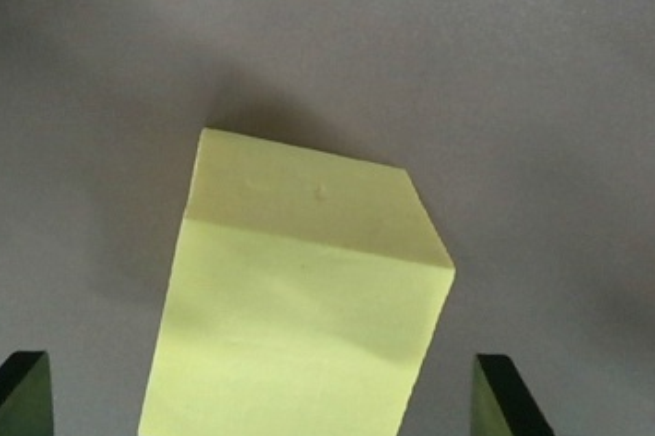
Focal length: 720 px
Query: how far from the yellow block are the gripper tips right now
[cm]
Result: 2.8 cm
